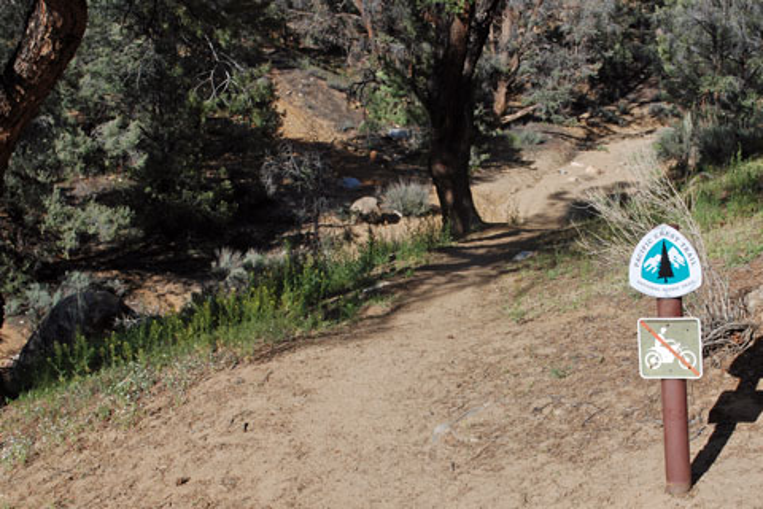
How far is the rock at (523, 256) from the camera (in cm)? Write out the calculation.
Endpoints: (512, 259), (533, 252)
Real size ≈ 25.6 cm
Size in pixels = √((533 - 512)² + (259 - 252)²) = 22 px
Focal length ≈ 780 px
Distance = focal length × real size / size in pixels = 780 × 25.6 / 22 = 907.6 cm
